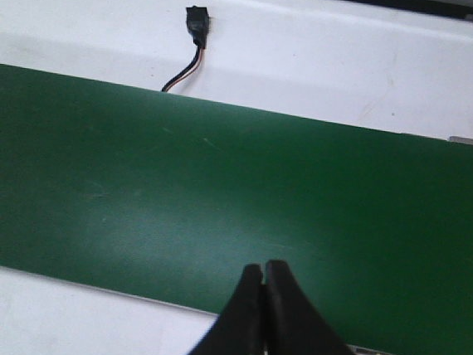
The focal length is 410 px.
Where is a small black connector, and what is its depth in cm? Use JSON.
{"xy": [197, 19], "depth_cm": 39.2}
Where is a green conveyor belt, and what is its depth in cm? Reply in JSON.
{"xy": [143, 192], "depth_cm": 28.1}
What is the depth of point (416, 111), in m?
0.369
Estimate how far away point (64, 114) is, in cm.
30.1
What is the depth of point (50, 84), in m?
0.310
